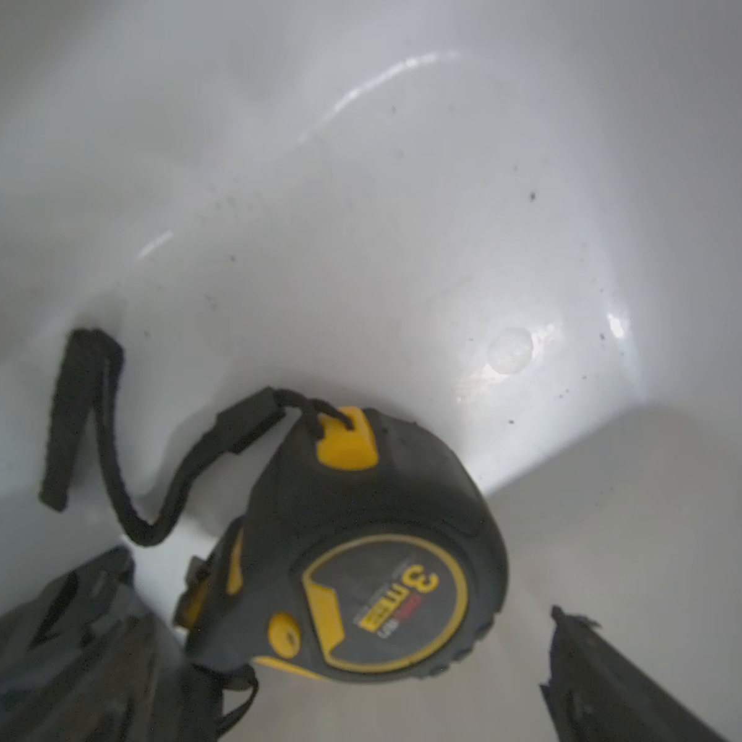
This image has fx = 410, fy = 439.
1. How far must the end effector travel sideways and vertically to aim directly at the black-yellow tape measure located at column 371, row 564 (inches)? Number only. Positive means right and up.
(+0, +1)
2. Distance of the black-yellow tape measure located at column 371, row 564 from the lens (inches)? Number only.
3
